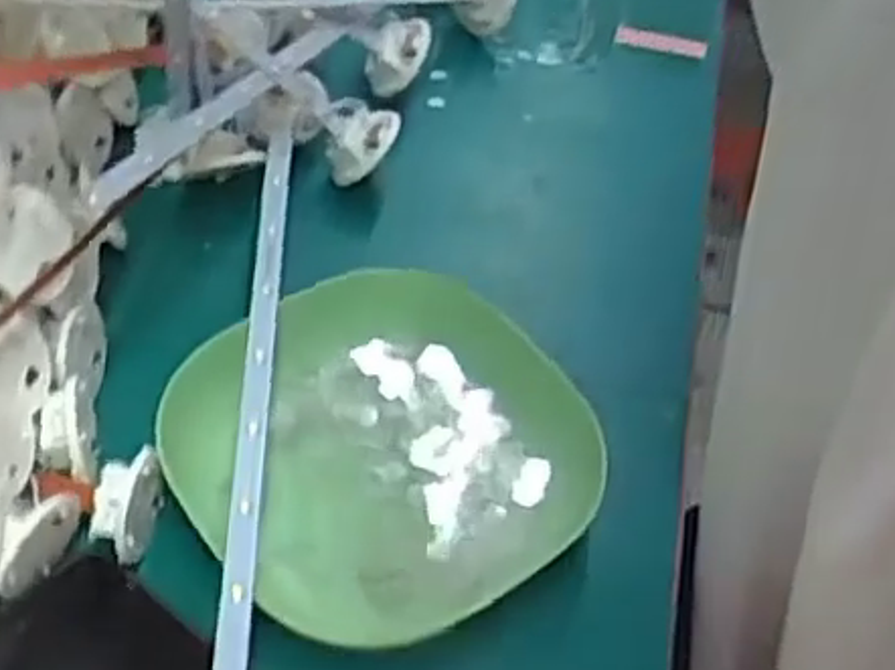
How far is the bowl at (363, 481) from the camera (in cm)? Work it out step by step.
Opposite edges: (213, 556), (535, 342)
Actual size ~ 14.1 cm
Apparent size = sqrt((535 - 213)**2 + (556 - 342)**2) = 387 px
Focal length ~ 1170 px
Distance from the camera = focal length * actual size / apparent size = 1170 * 14.1 / 387 = 42.6 cm
